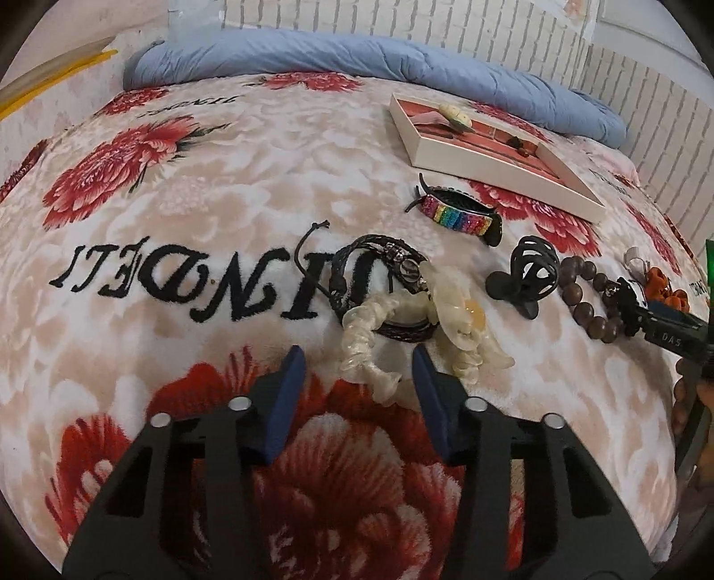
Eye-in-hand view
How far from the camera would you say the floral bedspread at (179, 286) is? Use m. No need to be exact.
0.14 m

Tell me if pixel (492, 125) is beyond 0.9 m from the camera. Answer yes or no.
no

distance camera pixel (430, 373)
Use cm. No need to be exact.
9 cm

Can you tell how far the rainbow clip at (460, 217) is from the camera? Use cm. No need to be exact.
21 cm

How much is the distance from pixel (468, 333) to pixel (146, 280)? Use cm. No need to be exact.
19 cm

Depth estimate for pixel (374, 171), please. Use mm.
247 mm

